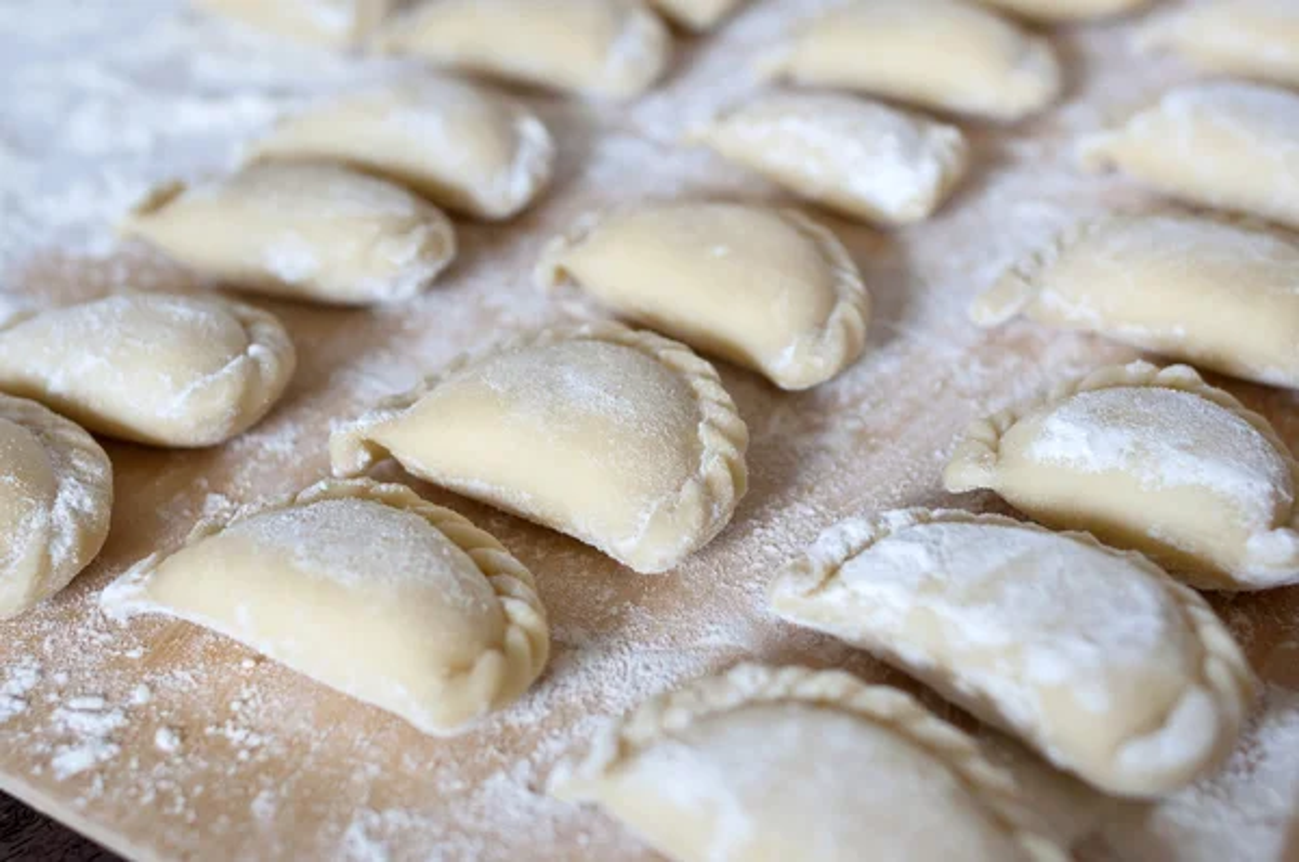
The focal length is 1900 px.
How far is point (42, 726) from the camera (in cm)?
31.2
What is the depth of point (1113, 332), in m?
0.371
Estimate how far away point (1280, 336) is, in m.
0.351
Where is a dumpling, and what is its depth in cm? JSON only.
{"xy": [1035, 640], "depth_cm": 29.0}
